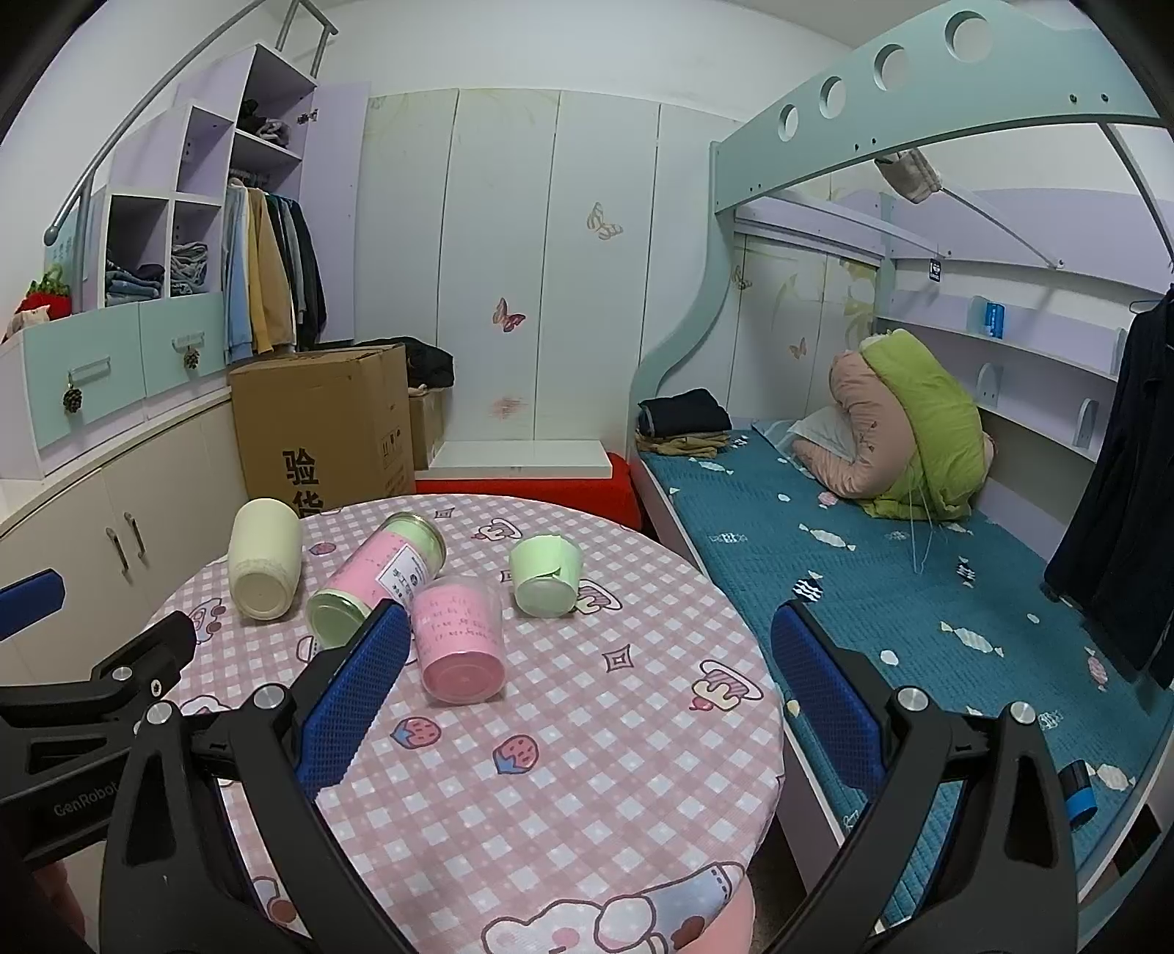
**gripper aperture needed for the green cup at pixel (544, 564)? In mm, please. Roughly is fine. Number only.**
53

**Say which is more distant from the camera: the pink cup at pixel (454, 610) or the green cup at pixel (544, 564).**
green cup

**How far from the camera would you say the cardboard box at pixel (323, 425) is? In mm, please. Roughly is fine. Number only.**
988

